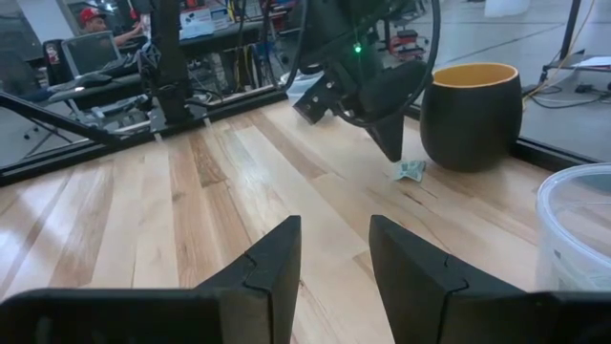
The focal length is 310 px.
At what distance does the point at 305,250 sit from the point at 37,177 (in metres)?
0.617

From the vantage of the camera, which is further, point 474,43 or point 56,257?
point 474,43

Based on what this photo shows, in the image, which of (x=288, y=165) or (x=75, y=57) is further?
(x=75, y=57)

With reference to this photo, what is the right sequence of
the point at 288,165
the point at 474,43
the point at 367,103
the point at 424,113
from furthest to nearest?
1. the point at 474,43
2. the point at 288,165
3. the point at 424,113
4. the point at 367,103

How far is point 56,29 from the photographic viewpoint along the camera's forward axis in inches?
137.02

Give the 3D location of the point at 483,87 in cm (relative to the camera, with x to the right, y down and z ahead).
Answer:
(17.2, -8.4, 29.9)

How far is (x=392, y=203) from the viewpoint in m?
0.342

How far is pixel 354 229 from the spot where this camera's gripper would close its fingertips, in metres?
0.216

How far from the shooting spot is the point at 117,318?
0.117ft

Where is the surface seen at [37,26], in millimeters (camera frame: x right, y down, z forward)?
(-3021, -1656, 3449)

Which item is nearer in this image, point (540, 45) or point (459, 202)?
point (459, 202)

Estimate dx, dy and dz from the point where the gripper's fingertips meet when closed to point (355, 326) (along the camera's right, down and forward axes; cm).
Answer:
(2.6, 9.4, 11.9)

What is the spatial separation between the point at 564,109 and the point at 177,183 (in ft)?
8.700

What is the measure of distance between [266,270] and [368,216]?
27.7cm

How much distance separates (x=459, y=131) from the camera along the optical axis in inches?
12.75

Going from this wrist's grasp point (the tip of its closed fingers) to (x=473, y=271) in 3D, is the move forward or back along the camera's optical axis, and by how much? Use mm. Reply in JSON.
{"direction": "back", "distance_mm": 43}

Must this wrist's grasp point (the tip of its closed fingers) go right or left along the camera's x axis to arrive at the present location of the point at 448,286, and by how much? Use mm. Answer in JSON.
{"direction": "right", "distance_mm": 17}

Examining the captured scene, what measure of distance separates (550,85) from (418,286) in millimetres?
3247

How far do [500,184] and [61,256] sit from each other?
517mm

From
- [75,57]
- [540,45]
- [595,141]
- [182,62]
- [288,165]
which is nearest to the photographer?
[288,165]

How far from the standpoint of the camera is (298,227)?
9.4cm

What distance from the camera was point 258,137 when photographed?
58.3cm

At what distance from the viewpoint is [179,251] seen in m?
0.337

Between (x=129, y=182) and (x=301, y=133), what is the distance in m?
0.303

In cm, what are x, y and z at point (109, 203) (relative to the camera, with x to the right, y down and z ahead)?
(-29.9, 4.4, 46.6)

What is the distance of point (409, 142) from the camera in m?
0.457

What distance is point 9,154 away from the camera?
10.783 ft
